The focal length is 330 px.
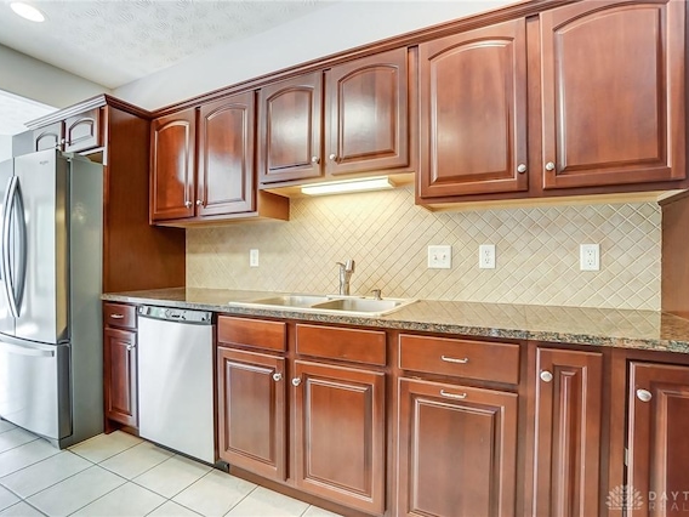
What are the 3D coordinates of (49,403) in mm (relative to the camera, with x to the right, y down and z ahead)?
(-1841, 905, 2125)

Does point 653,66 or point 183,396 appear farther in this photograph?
point 183,396

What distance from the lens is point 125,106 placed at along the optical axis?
2392mm

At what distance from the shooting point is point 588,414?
1.06 metres

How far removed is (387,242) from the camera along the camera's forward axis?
6.64 ft

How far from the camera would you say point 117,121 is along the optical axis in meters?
2.36

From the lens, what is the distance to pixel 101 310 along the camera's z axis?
7.63ft

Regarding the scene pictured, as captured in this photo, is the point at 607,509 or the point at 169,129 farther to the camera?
the point at 169,129

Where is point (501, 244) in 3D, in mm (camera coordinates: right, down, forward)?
(841, -75, 1751)

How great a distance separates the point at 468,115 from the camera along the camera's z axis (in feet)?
4.91

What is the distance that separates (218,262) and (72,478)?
5.00ft

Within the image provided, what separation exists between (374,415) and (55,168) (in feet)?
7.74

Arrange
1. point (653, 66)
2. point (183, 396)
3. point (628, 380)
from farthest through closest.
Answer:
point (183, 396) → point (653, 66) → point (628, 380)

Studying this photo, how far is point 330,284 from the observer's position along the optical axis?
2.22 metres

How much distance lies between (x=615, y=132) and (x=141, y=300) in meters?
2.56

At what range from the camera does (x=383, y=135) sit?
1680 millimetres

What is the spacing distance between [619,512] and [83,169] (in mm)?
3166

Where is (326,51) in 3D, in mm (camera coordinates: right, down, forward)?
(-115, -1387, 2230)

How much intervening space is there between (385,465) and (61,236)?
7.52 feet

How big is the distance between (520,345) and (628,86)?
107cm

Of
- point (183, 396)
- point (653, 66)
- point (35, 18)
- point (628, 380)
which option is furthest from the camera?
point (35, 18)

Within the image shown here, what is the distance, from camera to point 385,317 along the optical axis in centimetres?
139

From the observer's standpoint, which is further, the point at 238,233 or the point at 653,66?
the point at 238,233
